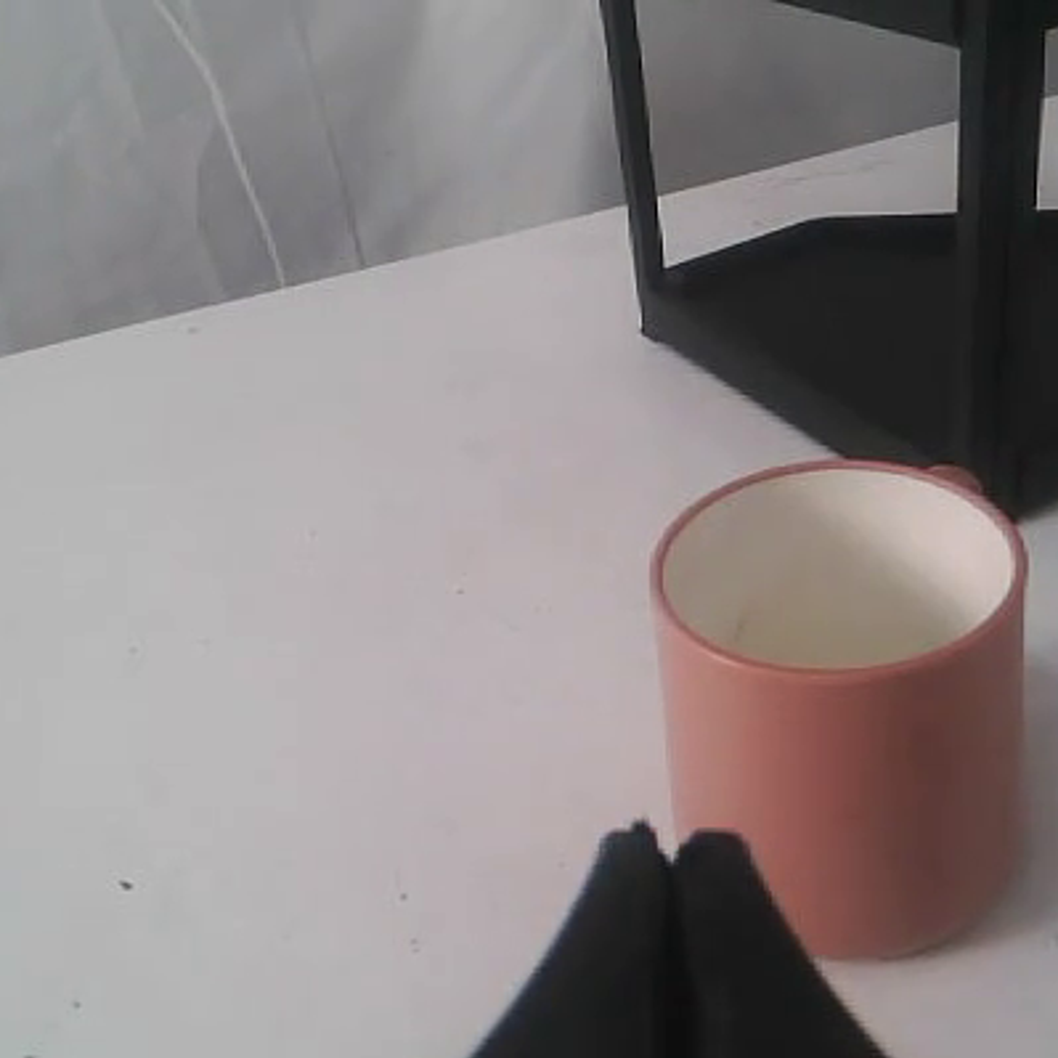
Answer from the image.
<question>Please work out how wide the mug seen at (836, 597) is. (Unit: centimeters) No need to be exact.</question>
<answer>8 cm</answer>
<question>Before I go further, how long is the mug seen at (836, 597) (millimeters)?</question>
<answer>112 mm</answer>
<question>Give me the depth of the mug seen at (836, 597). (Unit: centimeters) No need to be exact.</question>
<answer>33 cm</answer>
